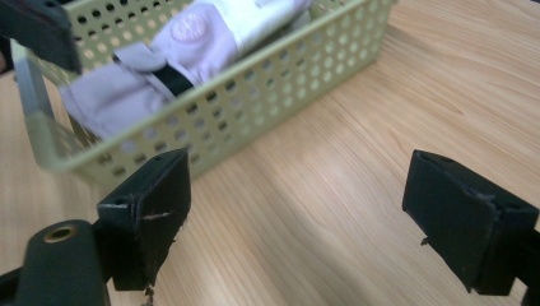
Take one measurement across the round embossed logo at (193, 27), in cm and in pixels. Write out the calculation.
Real size ≈ 2.6 cm
Edge pixels: (172, 27), (206, 27)
Apparent size = 206 - 172 = 34 px
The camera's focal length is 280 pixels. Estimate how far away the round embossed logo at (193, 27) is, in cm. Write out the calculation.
Depth = focal length × real size / apparent size = 280 × 2.6 / 34 = 21.4 cm
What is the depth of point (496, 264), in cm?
6.4
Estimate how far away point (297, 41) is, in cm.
19.2
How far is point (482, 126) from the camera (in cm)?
22.0
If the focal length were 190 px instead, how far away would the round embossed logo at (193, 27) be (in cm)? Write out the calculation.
Depth = focal length × real size / apparent size = 190 × 2.6 / 34 = 14.5 cm
